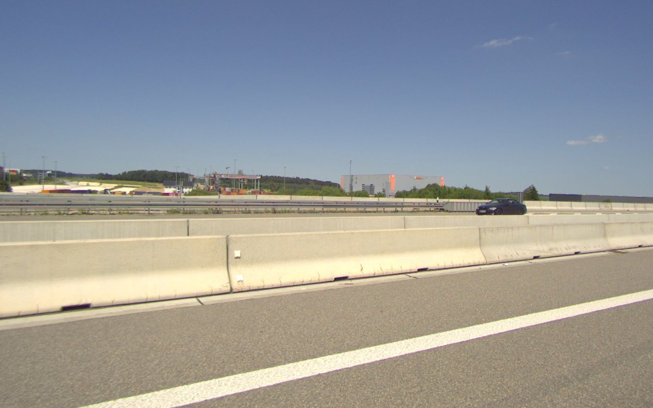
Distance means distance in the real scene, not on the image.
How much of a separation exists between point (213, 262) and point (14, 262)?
2.41 meters

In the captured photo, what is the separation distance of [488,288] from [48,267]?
20.8 feet

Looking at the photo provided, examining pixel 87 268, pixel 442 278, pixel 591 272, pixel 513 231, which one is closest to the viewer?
pixel 87 268

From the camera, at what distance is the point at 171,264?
5.54 m

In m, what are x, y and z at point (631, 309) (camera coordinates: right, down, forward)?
(4.15, 1.37, 5.60)

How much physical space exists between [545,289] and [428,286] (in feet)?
6.38

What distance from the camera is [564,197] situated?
6051cm

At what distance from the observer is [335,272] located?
6933mm

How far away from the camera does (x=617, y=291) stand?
6732 mm

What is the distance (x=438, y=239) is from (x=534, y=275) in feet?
6.16

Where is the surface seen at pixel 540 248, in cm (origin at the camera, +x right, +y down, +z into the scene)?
(555, 111, 1060)

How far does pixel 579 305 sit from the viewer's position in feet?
18.9

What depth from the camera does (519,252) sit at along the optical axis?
32.7 feet

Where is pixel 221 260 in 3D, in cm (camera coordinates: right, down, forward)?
(-160, 82, 598)

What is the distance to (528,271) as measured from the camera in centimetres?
810

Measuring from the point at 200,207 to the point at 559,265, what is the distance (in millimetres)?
20211

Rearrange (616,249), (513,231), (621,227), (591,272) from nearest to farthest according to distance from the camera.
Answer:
(591,272) → (513,231) → (616,249) → (621,227)

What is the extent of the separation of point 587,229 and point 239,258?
10947mm

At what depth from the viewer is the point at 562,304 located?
580 centimetres

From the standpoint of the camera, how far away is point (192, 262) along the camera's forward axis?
18.8ft

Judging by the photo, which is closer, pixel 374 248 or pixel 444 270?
pixel 374 248

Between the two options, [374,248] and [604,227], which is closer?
[374,248]

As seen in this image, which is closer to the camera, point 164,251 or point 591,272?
point 164,251
